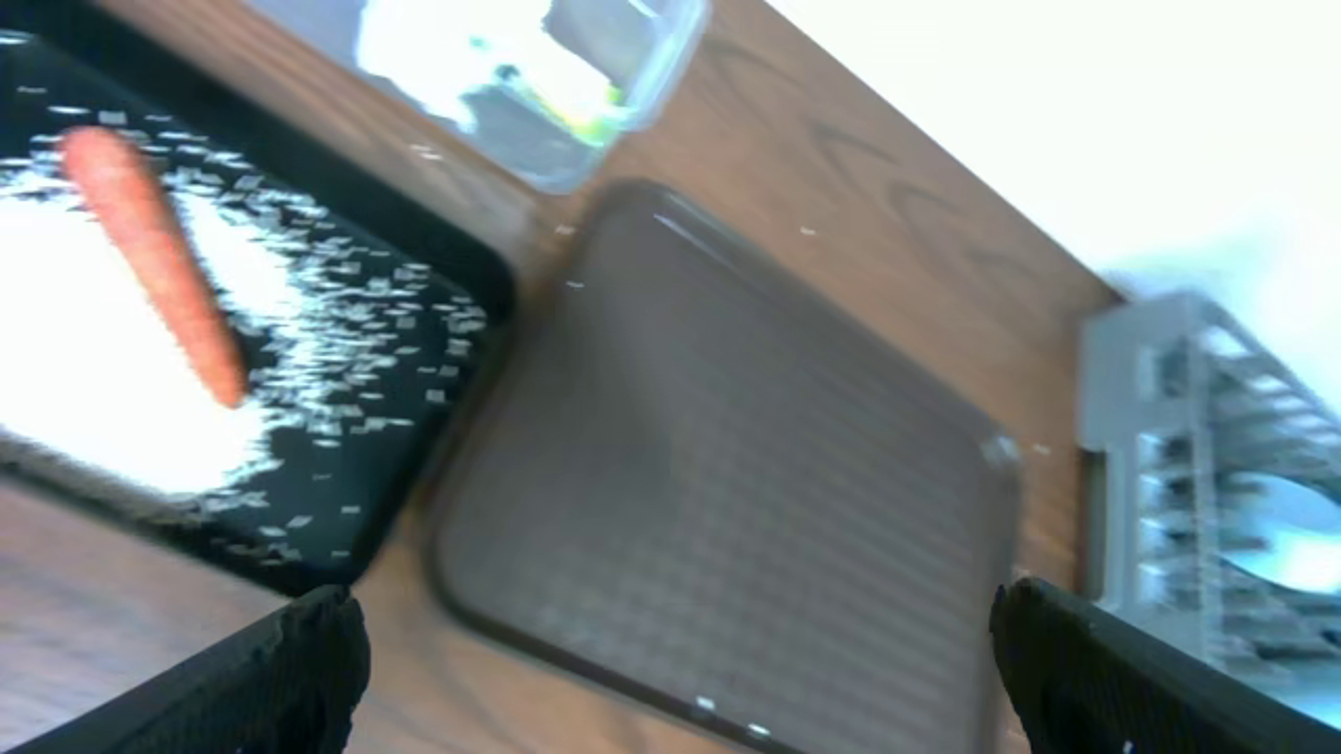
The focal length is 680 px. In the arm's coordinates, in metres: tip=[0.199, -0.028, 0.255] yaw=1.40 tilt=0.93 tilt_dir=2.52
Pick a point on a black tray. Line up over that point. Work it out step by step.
Black tray: at (86, 72)
Going straight down, the gripper lands at: (380, 621)
Gap right in the picture ≈ -0.164 m
Gap up in the picture ≈ 0.241 m
Picture right, in the arm's axes = (cos(yaw), sin(yaw)) = (cos(1.40), sin(1.40)) = (0.170, 0.985)
Picture up, in the arm's axes = (-sin(yaw), cos(yaw)) = (-0.985, 0.170)
Move = gap right × picture right + gap up × picture up = -0.164 × (0.170, 0.985) + 0.241 × (-0.985, 0.170) = (-0.265, -0.121) m
Goal = tip + move = (0.199, -0.028) + (-0.265, -0.121) = (-0.066, -0.149) m
Length of the move = √((-0.265)² + (-0.121)²) = 0.291 m
Lined up to begin with (within 0.02 m)? 0.291 ≥ 0.02, so no
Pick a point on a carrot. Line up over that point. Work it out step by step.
Carrot: at (110, 170)
Going straight down, the gripper lands at: (380, 621)
Gap right in the picture ≈ -0.137 m
Gap up in the picture ≈ 0.177 m
Picture right, in the arm's axes = (cos(yaw), sin(yaw)) = (cos(1.40), sin(1.40)) = (0.170, 0.985)
Picture up, in the arm's axes = (-sin(yaw), cos(yaw)) = (-0.985, 0.170)
Move = gap right × picture right + gap up × picture up = -0.137 × (0.170, 0.985) + 0.177 × (-0.985, 0.170) = (-0.198, -0.105) m
Goal = tip + move = (0.199, -0.028) + (-0.198, -0.105) = (0.001, -0.133) m
Length of the move = √((-0.198)² + (-0.105)²) = 0.224 m
Lined up to begin with (within 0.02 m)? 0.224 ≥ 0.02, so no
